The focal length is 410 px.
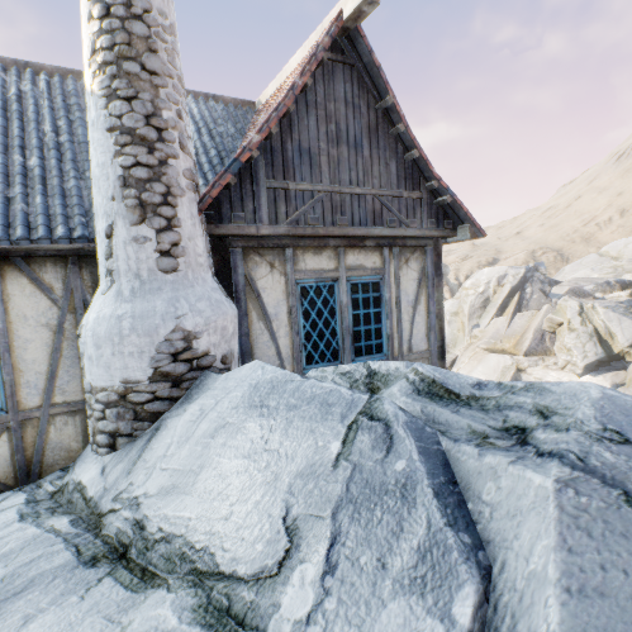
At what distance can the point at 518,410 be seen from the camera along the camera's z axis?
274 cm

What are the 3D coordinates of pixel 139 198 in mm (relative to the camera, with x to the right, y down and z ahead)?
(-1786, -1187, 4127)

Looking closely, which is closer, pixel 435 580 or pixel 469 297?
pixel 435 580

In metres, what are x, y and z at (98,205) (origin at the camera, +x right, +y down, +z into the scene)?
(-2.29, -1.15, 4.26)

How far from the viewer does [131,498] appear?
3.29 m

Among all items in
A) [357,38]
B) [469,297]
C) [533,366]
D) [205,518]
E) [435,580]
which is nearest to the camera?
[435,580]

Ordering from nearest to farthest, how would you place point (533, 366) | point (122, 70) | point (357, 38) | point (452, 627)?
point (452, 627) < point (122, 70) < point (357, 38) < point (533, 366)

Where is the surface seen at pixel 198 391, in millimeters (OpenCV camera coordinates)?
(-1173, 762, 3991)

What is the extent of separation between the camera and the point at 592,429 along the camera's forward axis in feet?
7.48

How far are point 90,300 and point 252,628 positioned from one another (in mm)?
4262

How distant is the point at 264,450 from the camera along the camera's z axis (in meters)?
2.88

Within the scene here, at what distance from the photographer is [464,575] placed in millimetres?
1849

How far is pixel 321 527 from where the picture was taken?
2.32 metres

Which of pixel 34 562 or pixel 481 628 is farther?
pixel 34 562

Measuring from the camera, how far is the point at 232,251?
5224 millimetres

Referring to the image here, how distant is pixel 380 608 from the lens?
6.29 ft

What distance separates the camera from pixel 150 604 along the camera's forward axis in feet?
7.71

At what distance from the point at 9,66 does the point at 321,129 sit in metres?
4.88

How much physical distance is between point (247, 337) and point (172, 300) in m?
1.39

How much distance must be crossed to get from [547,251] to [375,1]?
5184 cm

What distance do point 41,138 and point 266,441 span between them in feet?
17.5

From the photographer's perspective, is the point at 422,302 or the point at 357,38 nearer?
the point at 357,38

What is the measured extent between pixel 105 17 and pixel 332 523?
5042 mm
